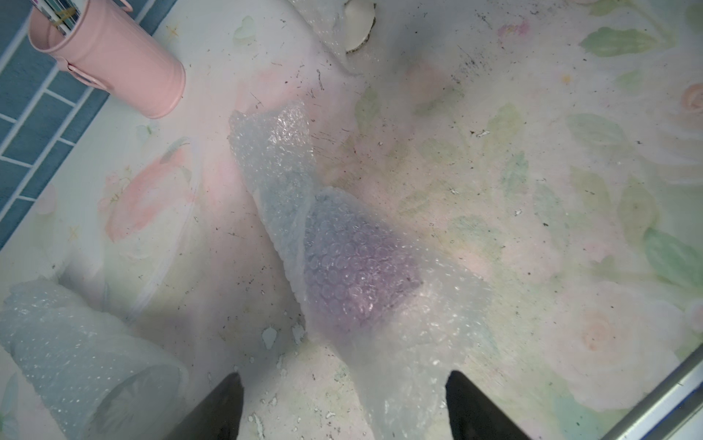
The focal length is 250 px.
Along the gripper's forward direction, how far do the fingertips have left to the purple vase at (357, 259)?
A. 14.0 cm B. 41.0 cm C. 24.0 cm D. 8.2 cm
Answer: D. 8.2 cm
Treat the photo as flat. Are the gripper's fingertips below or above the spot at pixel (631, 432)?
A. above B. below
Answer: A. above
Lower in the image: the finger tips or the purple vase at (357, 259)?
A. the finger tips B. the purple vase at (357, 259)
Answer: A. the finger tips
